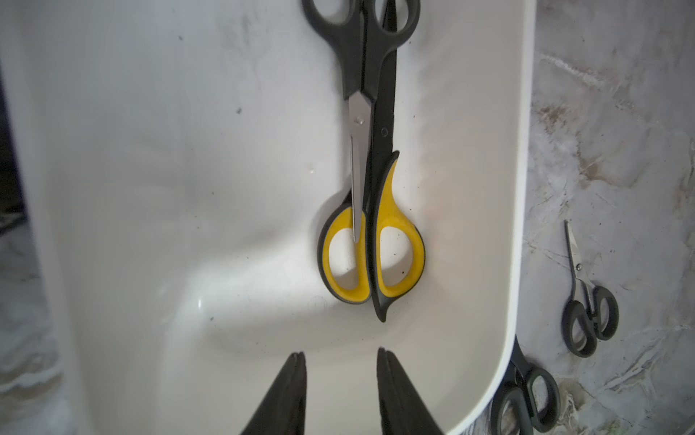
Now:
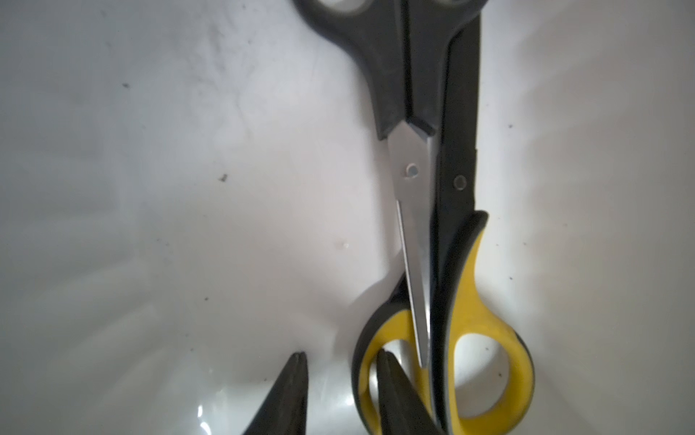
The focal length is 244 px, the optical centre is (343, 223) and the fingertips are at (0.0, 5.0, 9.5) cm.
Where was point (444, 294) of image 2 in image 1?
[374, 199]
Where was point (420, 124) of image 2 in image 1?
[367, 94]
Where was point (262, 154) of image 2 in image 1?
[266, 100]
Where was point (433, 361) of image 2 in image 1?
[367, 239]
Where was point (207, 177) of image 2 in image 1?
[228, 109]
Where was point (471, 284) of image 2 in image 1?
[389, 193]
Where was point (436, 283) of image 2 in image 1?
[370, 193]
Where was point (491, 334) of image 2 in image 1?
[400, 226]
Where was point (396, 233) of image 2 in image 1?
[348, 161]
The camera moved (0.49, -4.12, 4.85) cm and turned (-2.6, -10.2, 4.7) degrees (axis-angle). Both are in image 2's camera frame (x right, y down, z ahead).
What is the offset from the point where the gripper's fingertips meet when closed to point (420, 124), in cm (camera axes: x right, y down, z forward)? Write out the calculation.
Match in image 1: (367, 94)
Lens distortion: small, but non-square pixels can throw off triangulation
Depth ≈ 7.6 cm
Right of the camera ≈ 2.4 cm
Down from the camera ≈ -2.9 cm
From the fingertips = (right, down, depth) - fingertips = (2.4, -2.9, 7.6) - (0.0, 5.0, 9.5) = (2.4, -7.9, -1.9) cm
Would closing now pinch that exact spot? no
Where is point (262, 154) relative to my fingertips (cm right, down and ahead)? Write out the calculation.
Match in image 1: (266, 100)
Lens distortion: small, but non-square pixels can throw off triangulation
Depth ≈ 8.1 cm
Right of the camera ≈ -2.7 cm
Down from the camera ≈ -2.1 cm
From the fingertips = (right, down, depth) - fingertips = (-2.7, -2.1, 8.1) - (0.0, 5.0, 9.5) = (-2.7, -7.1, -1.4) cm
Would closing now pinch that exact spot? no
